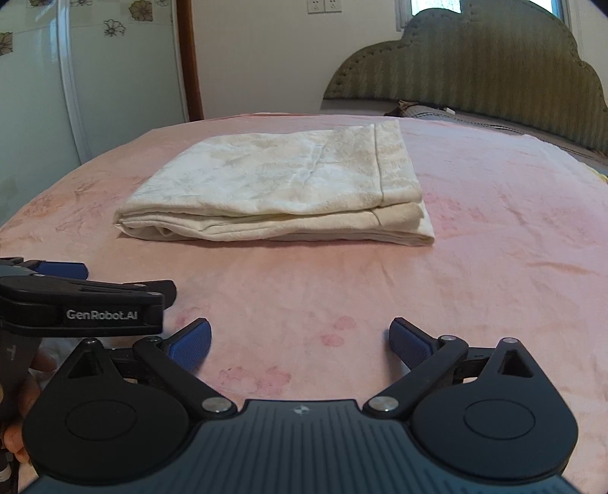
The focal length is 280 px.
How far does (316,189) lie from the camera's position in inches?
9.21

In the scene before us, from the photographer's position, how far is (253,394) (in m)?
0.124

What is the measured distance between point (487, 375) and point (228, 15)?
5.635ft

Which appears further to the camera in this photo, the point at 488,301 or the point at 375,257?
the point at 375,257

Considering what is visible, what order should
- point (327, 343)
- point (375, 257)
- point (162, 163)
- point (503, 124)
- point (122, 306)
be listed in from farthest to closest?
point (503, 124) > point (162, 163) > point (375, 257) > point (327, 343) > point (122, 306)

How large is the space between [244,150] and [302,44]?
122.7 cm

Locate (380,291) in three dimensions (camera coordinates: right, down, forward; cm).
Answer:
(5.0, 2.3, 17.7)

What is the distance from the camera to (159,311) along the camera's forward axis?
11.9 centimetres

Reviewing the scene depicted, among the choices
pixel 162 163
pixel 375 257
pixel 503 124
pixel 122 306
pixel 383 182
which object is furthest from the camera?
pixel 503 124

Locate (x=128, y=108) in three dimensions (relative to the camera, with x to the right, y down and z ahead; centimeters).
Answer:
(-76.0, -64.5, 96.0)

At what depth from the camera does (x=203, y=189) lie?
24.4cm

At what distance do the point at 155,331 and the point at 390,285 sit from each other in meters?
0.141

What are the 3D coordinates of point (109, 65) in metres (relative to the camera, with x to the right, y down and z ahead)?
(-0.789, -0.780, 0.767)

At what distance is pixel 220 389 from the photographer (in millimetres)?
126

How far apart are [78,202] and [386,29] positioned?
56.34 inches

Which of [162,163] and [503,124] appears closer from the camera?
[162,163]

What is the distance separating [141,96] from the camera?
1.020m

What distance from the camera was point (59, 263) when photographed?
170 millimetres

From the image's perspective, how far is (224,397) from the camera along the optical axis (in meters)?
0.060

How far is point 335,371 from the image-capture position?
133 millimetres

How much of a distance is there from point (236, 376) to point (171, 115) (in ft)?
5.081

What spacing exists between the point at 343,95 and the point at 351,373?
4.594 feet

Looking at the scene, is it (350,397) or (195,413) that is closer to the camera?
(195,413)
